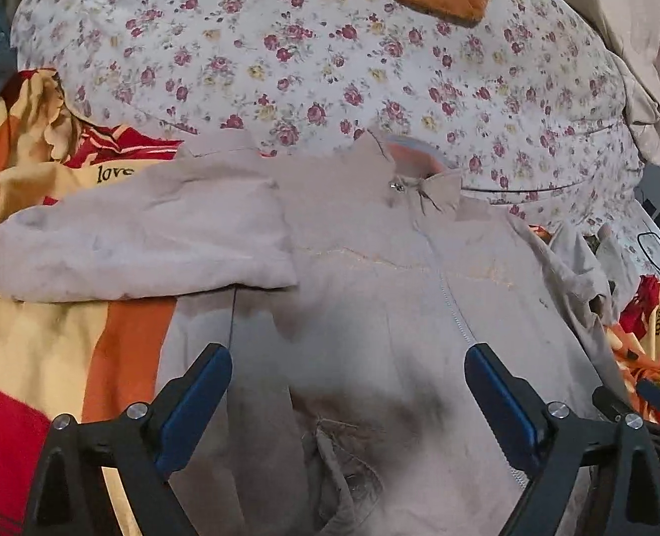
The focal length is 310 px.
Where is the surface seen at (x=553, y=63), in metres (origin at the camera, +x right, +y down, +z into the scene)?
(0.429, -0.400, 0.376)

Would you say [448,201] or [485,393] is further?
[448,201]

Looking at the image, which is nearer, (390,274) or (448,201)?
(390,274)

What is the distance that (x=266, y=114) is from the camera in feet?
1.20

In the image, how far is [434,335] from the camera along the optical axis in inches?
8.55

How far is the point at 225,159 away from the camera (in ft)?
0.77

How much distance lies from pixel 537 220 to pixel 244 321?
569 mm

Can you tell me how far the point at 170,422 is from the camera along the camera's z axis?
0.07m

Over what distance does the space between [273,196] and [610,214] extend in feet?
2.48

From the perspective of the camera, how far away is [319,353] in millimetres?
178

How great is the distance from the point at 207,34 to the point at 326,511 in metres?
0.53

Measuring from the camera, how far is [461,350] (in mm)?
212

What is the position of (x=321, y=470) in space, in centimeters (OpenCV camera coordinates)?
(-0.6, 10.6, 13.6)

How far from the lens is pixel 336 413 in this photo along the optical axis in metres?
0.15

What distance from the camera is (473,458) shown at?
149mm

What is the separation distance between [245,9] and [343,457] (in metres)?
0.52

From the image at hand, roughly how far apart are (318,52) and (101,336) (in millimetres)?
417

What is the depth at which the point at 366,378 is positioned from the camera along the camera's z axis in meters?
0.17

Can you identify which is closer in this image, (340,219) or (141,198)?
(141,198)

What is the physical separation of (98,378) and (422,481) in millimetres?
192

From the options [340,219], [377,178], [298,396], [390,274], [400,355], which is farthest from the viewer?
[377,178]

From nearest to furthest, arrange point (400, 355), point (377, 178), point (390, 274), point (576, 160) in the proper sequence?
point (400, 355)
point (390, 274)
point (377, 178)
point (576, 160)

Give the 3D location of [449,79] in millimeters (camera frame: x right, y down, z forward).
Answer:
(192, -309, 405)
